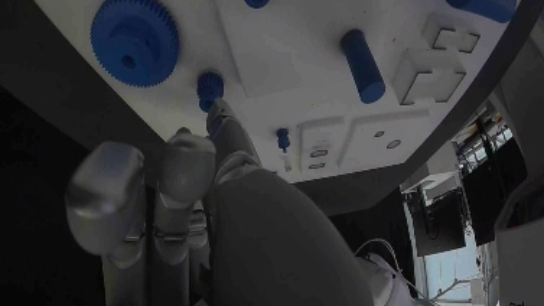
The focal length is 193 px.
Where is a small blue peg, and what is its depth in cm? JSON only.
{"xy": [208, 91], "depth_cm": 13.8}
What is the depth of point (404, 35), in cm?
10.9
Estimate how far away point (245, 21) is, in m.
0.098
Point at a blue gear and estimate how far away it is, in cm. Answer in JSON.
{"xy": [135, 35], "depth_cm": 9.0}
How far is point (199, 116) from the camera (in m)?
0.185
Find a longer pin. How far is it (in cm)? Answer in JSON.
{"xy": [364, 66], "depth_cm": 9.3}
